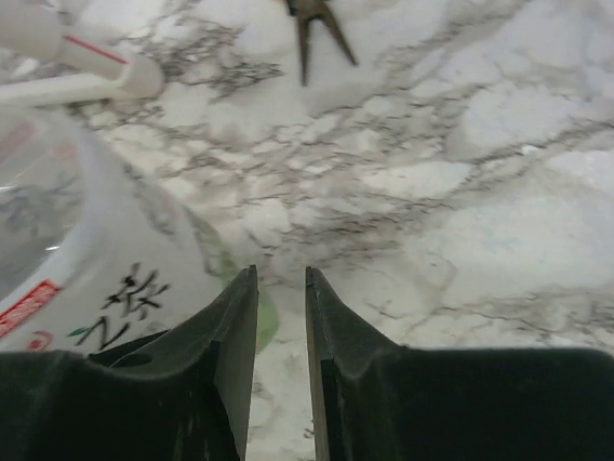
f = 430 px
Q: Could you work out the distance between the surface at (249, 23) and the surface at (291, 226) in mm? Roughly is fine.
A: 175 millimeters
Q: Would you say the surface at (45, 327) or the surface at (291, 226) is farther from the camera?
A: The surface at (291, 226)
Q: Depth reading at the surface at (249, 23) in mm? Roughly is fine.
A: 351 millimeters
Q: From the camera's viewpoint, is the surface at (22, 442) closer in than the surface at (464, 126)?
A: Yes
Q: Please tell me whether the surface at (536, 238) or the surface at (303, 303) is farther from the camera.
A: The surface at (303, 303)
